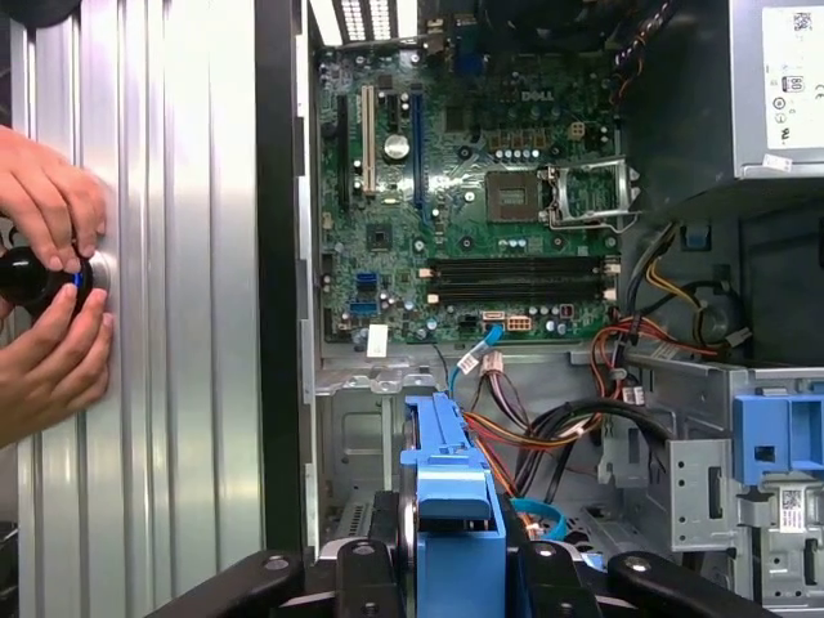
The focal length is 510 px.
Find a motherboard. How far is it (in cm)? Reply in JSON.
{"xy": [442, 243], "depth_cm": 41.9}
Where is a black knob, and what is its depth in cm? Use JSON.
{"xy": [30, 286], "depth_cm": 38.8}
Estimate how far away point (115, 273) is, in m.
0.440
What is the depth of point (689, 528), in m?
0.274
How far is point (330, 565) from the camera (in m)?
0.107
